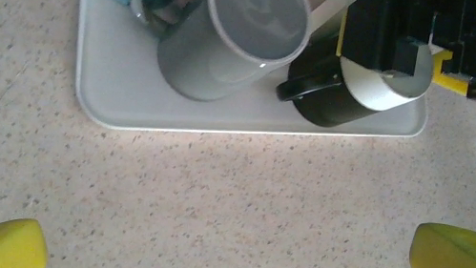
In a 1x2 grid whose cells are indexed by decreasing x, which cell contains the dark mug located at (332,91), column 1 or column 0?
column 0

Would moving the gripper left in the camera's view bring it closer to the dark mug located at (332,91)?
no

